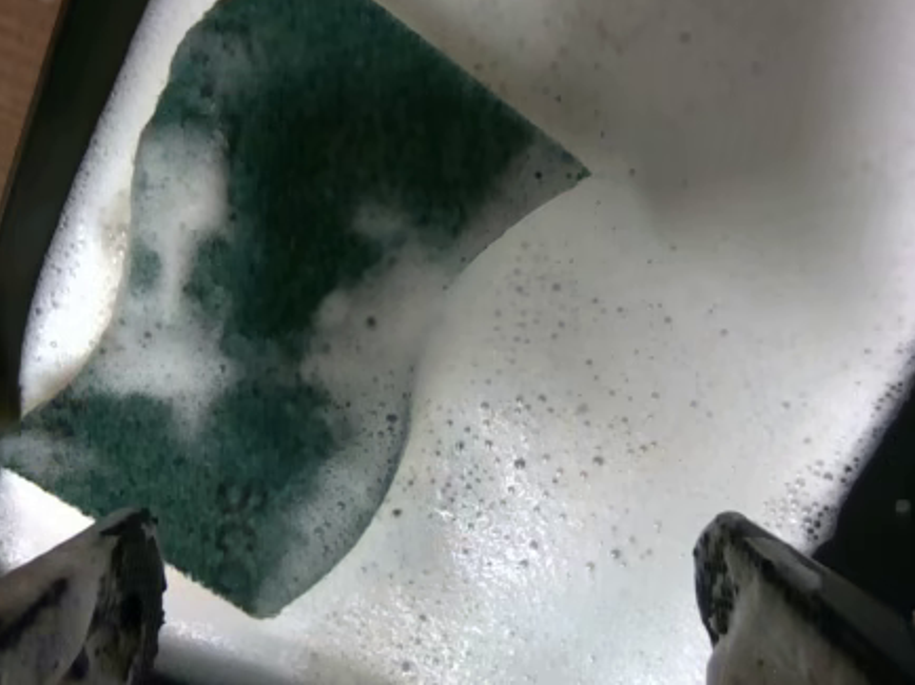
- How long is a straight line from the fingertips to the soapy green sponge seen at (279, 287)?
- 0.06 m
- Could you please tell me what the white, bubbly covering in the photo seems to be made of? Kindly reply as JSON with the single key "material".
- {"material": "soap foam"}
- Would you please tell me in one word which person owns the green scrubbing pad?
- Unknown
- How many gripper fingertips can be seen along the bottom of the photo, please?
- There are two gripper fingertips in view.
